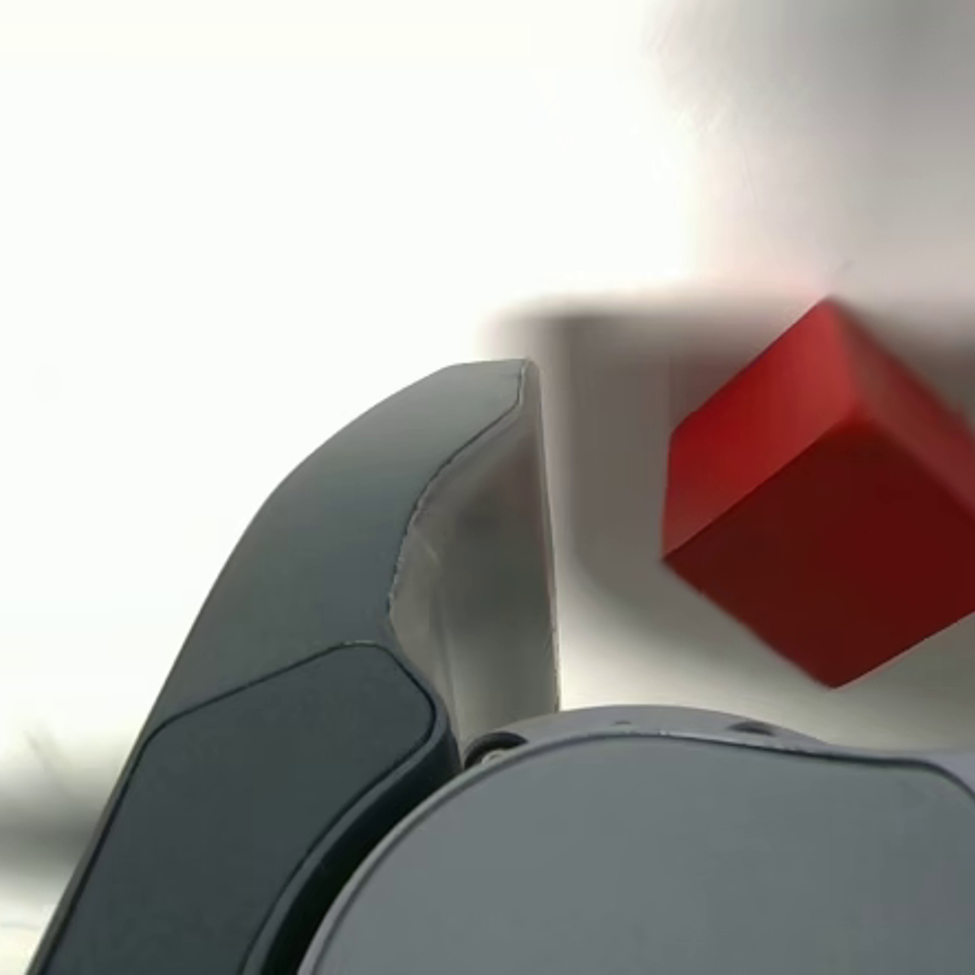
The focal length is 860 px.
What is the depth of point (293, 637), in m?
0.076
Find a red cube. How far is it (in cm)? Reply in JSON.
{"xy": [841, 496], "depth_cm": 12.5}
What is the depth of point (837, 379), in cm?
12.6
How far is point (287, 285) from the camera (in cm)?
16.8
